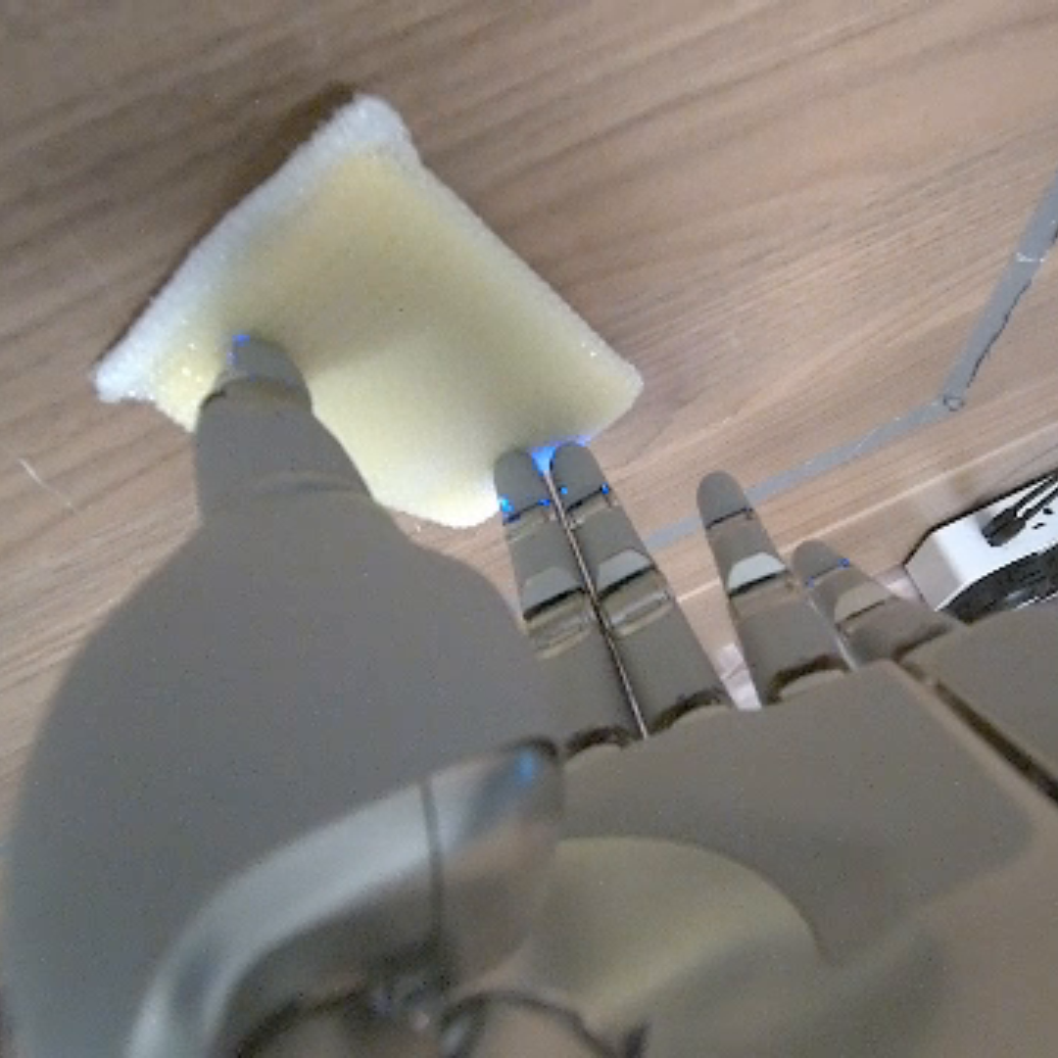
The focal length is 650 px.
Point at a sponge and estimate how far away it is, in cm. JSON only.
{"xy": [354, 268], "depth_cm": 12.3}
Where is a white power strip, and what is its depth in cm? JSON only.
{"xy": [956, 559], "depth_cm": 49.6}
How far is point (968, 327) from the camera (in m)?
0.262
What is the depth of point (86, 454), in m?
0.148
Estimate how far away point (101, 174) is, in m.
0.106
